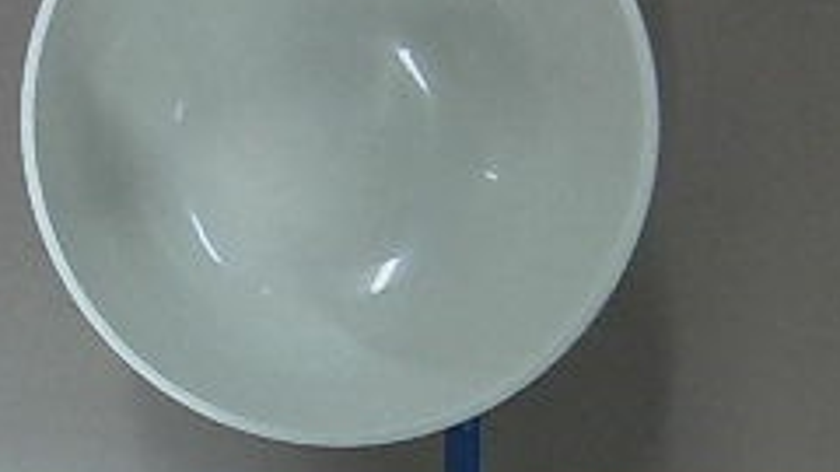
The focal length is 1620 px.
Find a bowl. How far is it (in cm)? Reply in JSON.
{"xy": [341, 85], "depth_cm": 45.4}
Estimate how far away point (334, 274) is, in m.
0.460
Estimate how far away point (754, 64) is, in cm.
45.0
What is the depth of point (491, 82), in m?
0.436
